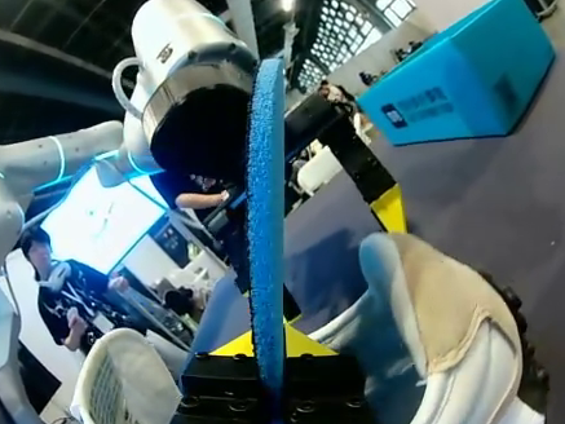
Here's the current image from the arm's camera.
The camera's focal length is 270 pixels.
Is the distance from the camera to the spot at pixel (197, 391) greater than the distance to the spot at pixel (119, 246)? no
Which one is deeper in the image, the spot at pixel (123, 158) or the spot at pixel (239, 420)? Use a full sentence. Of the spot at pixel (239, 420) and the spot at pixel (123, 158), the more remote from the camera is the spot at pixel (123, 158).
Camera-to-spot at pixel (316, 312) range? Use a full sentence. From where the picture was taken, the spot at pixel (316, 312) is about 0.306 m away.
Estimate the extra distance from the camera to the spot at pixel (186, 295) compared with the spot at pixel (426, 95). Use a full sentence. The range offset of the spot at pixel (186, 295) beyond the spot at pixel (426, 95) is 3.203 m.
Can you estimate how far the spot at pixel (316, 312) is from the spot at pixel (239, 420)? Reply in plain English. Straight-line distance, the spot at pixel (239, 420) to the spot at pixel (316, 312): 0.262 m.
